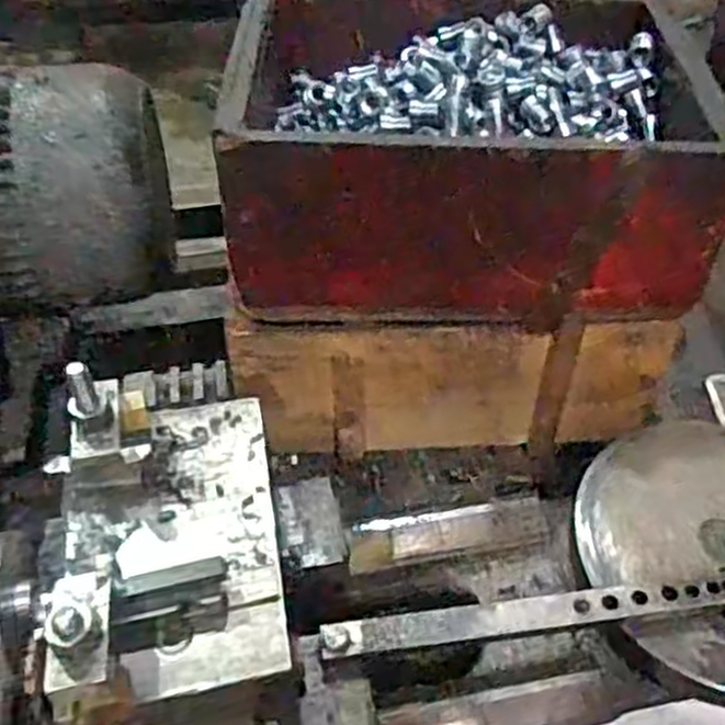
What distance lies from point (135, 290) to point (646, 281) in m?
0.401

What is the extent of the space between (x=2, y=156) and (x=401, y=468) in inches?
15.82

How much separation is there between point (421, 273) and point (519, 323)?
9.4 cm

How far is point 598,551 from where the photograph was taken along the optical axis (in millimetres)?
524

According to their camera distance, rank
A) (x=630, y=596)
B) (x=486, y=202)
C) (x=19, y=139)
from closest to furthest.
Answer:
(x=630, y=596), (x=486, y=202), (x=19, y=139)

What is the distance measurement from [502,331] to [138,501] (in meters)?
0.294

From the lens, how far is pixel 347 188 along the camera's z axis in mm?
548

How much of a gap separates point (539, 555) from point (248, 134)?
33.5cm

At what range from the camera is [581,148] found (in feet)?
1.703

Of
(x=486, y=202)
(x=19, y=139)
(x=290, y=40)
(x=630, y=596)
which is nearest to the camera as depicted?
(x=630, y=596)

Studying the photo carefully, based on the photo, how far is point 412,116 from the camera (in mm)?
615

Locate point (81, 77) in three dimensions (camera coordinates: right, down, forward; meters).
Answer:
(-0.218, -0.222, 0.659)

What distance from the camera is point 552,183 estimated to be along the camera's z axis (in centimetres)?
53.9

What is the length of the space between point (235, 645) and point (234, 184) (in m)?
0.283

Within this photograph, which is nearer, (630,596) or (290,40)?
(630,596)

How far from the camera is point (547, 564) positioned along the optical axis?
1.829 ft

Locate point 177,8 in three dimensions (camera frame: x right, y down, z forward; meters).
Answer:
(-0.256, -0.490, 1.157)

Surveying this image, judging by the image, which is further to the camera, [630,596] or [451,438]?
[451,438]

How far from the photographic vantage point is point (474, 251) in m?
0.576

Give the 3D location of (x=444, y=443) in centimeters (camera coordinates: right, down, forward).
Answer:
(7.3, 7.2, 74.3)

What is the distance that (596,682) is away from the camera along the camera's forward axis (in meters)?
0.485

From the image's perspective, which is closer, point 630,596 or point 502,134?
point 630,596

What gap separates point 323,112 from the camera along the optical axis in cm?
66.8
